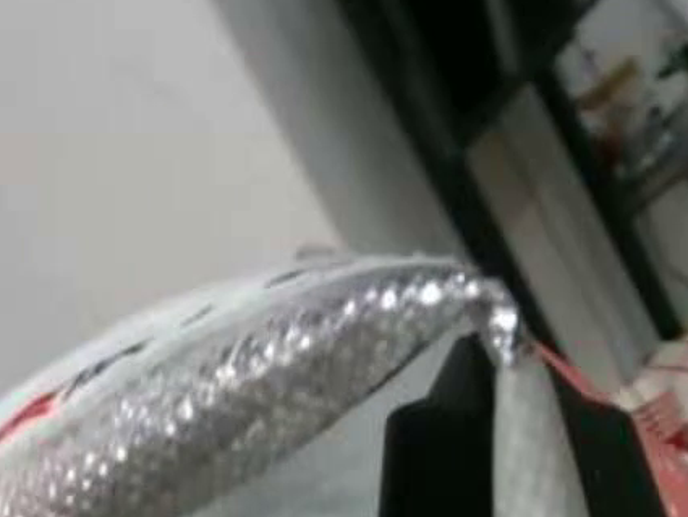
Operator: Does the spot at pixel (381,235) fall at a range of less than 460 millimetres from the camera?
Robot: No
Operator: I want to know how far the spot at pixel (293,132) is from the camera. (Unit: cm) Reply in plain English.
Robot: The distance between the lens and the spot at pixel (293,132) is 91.5 centimetres.
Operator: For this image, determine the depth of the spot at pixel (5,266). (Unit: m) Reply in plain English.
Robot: The range from the camera to the spot at pixel (5,266) is 1.082 metres.
